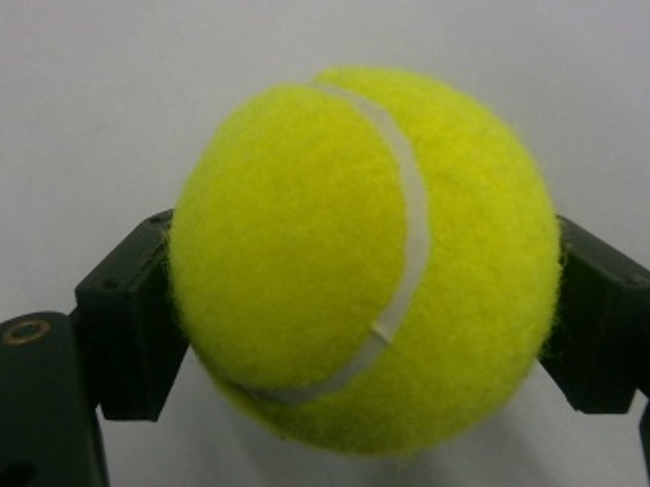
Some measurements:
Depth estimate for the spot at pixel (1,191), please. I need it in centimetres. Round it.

14

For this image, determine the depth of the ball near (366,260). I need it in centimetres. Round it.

6

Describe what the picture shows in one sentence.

A fuzzy yellow tennis ball with a pale curved seam sits between two black gripper fingers in front of a plain greyish-white surface.

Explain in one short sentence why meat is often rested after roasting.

Resting lets the juices settle back through the meat so it stays moist when cut.

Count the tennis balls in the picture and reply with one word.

One

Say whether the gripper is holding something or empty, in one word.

Holding

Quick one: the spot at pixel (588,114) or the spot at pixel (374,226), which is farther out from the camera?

spot at pixel (588,114)

